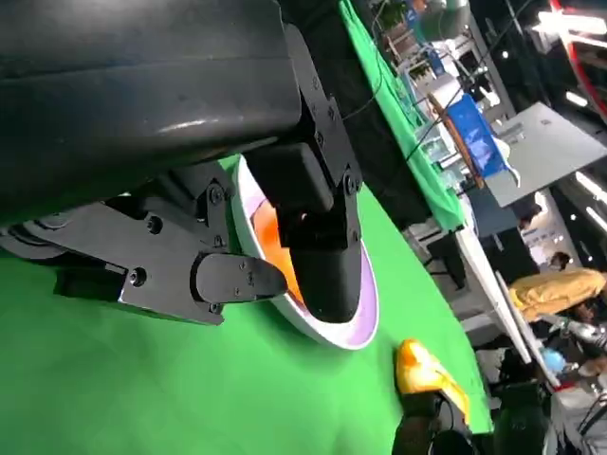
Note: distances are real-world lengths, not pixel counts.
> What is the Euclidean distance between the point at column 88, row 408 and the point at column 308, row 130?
About 13.0 cm apart.
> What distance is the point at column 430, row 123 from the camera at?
Approximately 96.7 cm.
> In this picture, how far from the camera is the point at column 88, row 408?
It's roughly 13.8 cm from the lens.
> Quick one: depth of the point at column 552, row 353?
241.5 cm from the camera.
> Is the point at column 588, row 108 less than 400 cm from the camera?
No.
